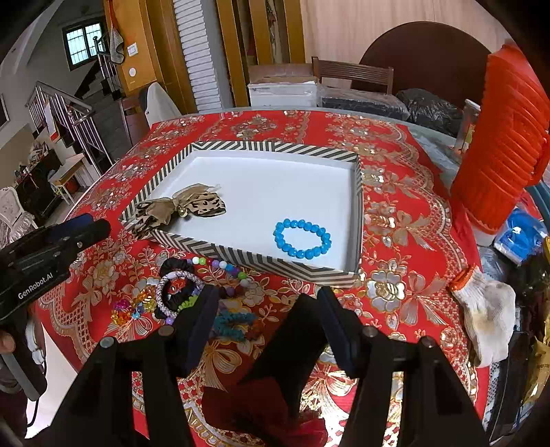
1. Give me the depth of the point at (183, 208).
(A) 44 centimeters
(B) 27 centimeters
B
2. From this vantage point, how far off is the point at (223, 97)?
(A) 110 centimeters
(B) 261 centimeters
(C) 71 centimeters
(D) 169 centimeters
A
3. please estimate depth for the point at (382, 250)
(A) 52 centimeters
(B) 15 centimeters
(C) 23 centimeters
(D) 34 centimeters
C
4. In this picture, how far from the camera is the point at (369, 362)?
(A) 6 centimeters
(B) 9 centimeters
A
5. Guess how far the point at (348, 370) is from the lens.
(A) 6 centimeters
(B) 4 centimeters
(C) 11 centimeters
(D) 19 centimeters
A
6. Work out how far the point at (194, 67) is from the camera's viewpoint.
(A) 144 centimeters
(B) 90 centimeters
B
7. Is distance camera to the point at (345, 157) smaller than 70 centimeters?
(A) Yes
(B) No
A
